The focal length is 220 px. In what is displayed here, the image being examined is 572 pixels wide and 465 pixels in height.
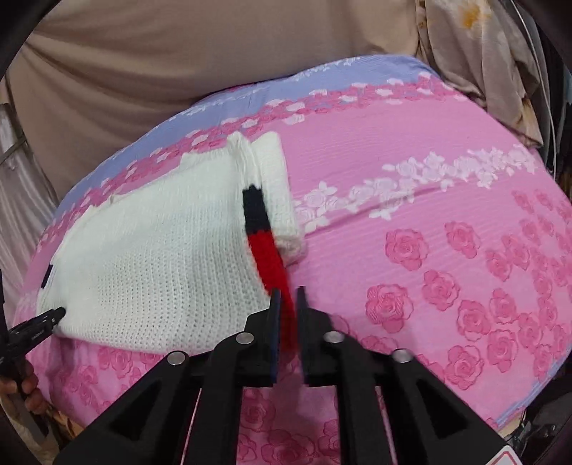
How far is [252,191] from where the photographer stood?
190 mm

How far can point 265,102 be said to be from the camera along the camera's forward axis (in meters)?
0.399

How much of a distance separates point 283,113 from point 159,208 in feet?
0.883

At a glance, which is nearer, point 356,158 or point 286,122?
point 356,158

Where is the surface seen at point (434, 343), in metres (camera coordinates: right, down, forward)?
(0.097, 0.068, 0.111)

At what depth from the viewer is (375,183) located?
8.09 inches

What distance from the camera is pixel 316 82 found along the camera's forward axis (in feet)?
1.337

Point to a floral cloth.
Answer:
(475, 57)

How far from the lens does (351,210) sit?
192mm

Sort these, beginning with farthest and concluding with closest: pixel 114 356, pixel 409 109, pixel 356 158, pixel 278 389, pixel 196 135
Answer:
pixel 196 135
pixel 409 109
pixel 356 158
pixel 114 356
pixel 278 389

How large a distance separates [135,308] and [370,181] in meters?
0.254

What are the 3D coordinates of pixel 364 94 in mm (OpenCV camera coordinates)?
(151, -288, 349)

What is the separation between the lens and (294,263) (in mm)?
173

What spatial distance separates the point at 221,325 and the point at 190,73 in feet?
2.111

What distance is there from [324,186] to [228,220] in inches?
4.01

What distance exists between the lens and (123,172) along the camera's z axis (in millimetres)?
421

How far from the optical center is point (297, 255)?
170 millimetres

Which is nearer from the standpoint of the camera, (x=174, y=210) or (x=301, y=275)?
(x=301, y=275)
